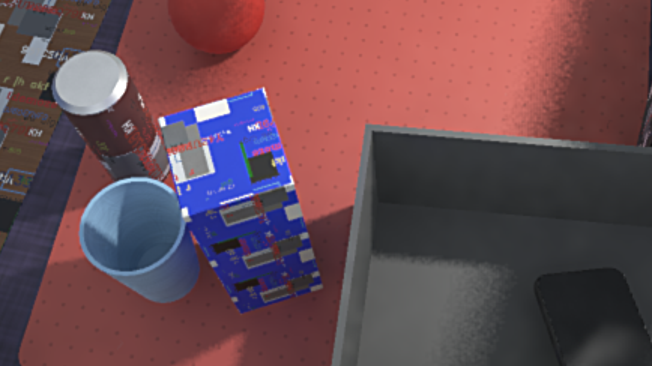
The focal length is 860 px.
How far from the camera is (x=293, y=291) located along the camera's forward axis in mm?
654

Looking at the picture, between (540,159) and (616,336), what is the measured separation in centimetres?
14.0

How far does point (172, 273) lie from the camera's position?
616 millimetres

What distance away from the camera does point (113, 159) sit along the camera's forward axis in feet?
2.17

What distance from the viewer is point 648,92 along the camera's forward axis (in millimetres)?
718

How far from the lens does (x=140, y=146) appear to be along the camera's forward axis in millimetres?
659

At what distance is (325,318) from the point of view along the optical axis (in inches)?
25.81

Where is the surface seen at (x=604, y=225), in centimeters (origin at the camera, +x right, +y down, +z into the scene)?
(21.9, 3.4, 66.5)

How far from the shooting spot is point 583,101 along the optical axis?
719mm

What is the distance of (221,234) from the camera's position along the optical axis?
53.2cm

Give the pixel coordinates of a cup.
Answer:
(140,239)

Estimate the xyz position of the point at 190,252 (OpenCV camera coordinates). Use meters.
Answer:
(-0.099, 0.051, 0.630)
